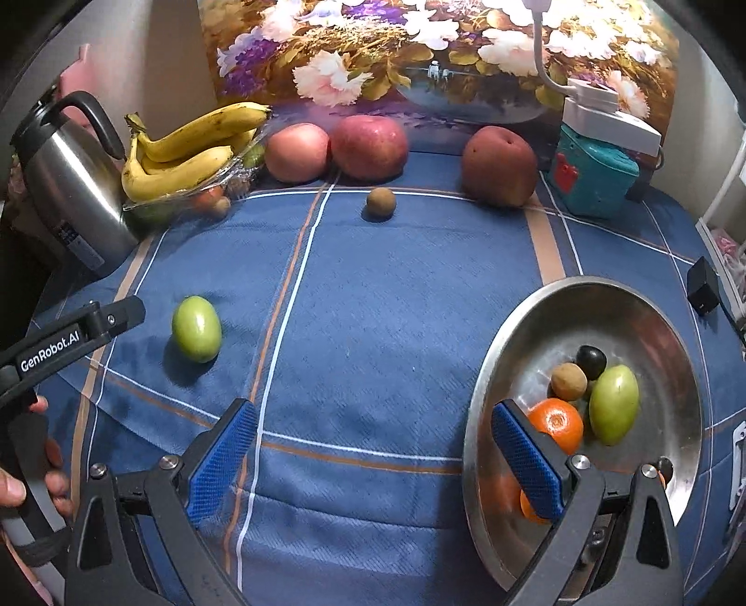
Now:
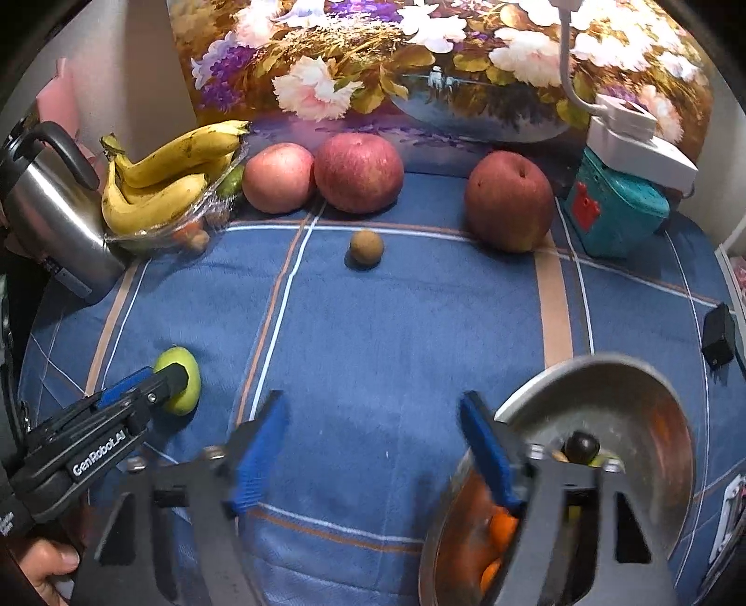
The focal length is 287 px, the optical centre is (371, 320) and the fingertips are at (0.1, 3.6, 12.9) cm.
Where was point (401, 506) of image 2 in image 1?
[431, 422]
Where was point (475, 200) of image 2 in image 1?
[470, 164]
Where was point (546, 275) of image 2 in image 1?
[536, 225]
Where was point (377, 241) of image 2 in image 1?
[391, 196]
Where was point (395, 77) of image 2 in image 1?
[400, 70]
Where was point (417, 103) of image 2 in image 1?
[418, 91]
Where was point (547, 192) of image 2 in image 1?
[531, 156]
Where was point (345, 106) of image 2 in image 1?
[357, 94]
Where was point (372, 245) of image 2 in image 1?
[387, 198]
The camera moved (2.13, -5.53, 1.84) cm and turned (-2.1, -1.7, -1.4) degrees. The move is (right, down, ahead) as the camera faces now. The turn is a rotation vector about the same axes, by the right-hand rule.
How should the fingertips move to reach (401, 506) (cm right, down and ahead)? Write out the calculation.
Same point in image 1: (431, 422)
Lens distortion: too large to triangulate
Depth by eye ≈ 14.3 cm
Right of the camera ≈ 1.7 cm
Down from the camera ≈ 11.0 cm
From the fingertips = (right, down, depth) - fingertips = (1.7, 11.0, 14.3) - (0.1, 3.6, 12.9) = (1.6, 7.4, 1.4) cm
Would the fingertips close on that exact spot? no
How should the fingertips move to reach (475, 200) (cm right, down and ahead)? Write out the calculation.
Same point in image 1: (470, 164)
Lens distortion: too large to triangulate
Depth by eye ≈ 18.5 cm
Right of the camera ≈ 7.5 cm
Down from the camera ≈ -8.7 cm
From the fingertips = (right, down, depth) - fingertips = (7.5, -8.7, 18.5) - (0.1, 3.6, 12.9) = (7.4, -12.3, 5.6) cm
Would the fingertips close on that exact spot? no
